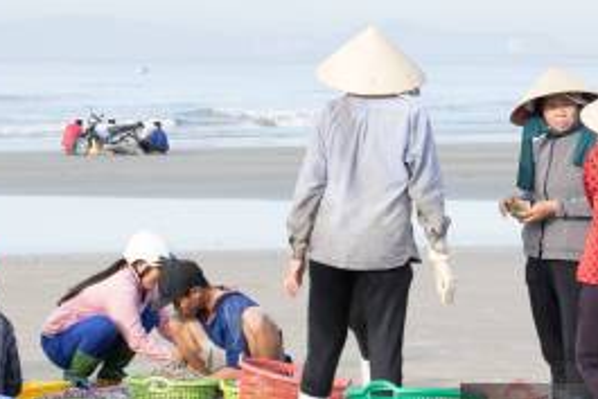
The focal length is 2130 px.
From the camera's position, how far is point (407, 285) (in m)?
9.78

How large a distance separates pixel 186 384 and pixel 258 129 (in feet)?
151

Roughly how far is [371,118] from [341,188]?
0.35 metres

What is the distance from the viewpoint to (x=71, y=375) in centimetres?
1222

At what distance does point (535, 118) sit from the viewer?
35.0 feet

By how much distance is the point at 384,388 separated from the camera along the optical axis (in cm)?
899

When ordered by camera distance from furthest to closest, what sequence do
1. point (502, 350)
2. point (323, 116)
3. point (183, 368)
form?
point (502, 350), point (183, 368), point (323, 116)

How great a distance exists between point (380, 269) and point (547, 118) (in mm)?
1358

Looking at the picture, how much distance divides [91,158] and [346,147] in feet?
100

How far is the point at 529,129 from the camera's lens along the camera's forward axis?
10650 millimetres

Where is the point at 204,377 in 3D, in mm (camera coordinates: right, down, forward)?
(-510, 957, 11432)

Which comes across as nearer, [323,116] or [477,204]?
[323,116]

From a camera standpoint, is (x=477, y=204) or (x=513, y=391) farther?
(x=477, y=204)

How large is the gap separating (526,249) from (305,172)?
53.9 inches

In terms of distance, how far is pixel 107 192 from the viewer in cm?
3184

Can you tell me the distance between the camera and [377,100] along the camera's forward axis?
31.7 ft

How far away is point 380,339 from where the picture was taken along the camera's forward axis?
31.5 feet

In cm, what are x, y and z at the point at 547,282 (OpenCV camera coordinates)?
(121, 41, 1037)

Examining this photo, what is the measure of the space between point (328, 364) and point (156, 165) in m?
28.6

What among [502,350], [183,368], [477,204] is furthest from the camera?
[477,204]

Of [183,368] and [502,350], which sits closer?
[183,368]

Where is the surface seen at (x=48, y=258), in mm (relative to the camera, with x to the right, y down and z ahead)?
(-2517, 590, 21465)

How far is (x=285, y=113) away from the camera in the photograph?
217ft
